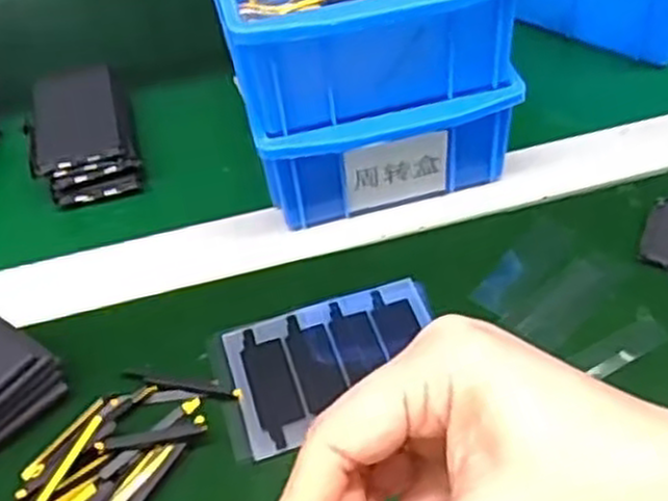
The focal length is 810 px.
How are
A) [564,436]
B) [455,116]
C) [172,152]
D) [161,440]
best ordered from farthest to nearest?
[172,152] > [455,116] > [161,440] > [564,436]

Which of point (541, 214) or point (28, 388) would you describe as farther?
point (541, 214)

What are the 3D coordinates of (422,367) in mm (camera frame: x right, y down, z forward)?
(23, 30, 206)

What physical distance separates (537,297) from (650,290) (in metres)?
0.06

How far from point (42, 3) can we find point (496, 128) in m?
0.40

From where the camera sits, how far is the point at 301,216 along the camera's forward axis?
0.42m

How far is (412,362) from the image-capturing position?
0.683 feet

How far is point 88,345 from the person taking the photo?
0.39m

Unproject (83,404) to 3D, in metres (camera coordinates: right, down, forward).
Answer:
(-0.108, 0.068, 0.371)

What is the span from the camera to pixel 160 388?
0.37 meters

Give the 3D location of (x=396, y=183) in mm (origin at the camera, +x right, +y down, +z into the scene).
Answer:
(33, -35, 423)

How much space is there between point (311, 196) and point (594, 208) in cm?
15.3

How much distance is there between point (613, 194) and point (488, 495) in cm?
28.2

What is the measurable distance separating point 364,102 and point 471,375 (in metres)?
0.20

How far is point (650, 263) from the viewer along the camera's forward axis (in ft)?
1.30

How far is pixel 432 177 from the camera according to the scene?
42.5 cm

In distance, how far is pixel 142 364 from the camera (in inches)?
15.11

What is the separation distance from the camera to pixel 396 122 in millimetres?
387

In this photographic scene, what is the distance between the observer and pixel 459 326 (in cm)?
21.2

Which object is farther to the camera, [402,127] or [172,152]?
[172,152]

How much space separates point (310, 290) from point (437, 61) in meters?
0.13

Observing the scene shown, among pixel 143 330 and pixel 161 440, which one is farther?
pixel 143 330

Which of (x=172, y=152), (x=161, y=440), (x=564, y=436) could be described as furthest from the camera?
(x=172, y=152)
